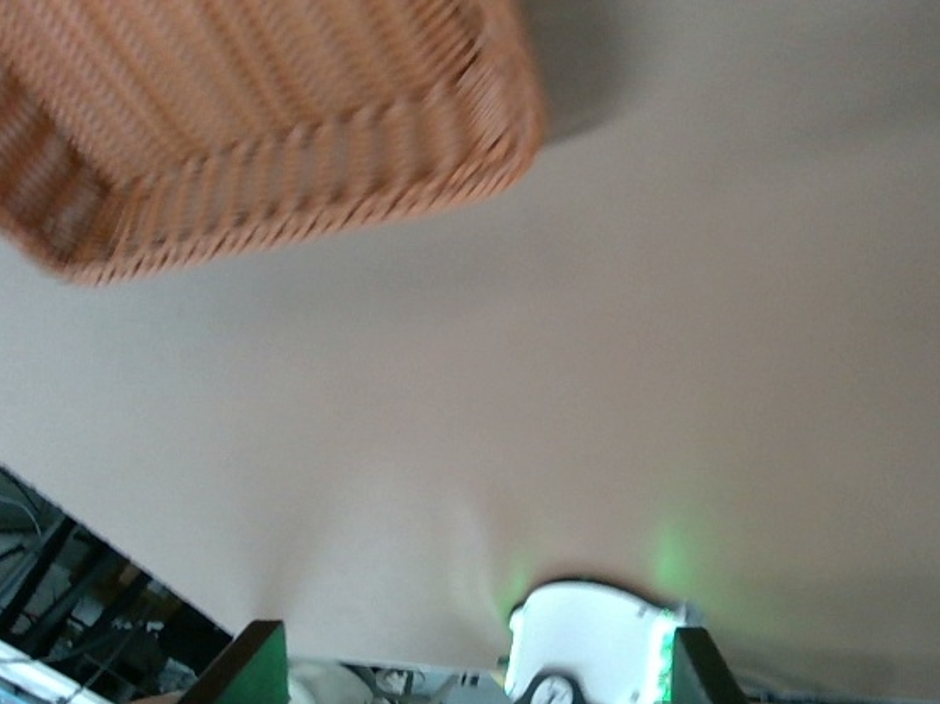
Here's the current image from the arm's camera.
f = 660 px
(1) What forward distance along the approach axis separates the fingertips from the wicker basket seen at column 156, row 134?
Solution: 23.4 cm
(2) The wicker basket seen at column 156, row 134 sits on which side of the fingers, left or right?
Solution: left
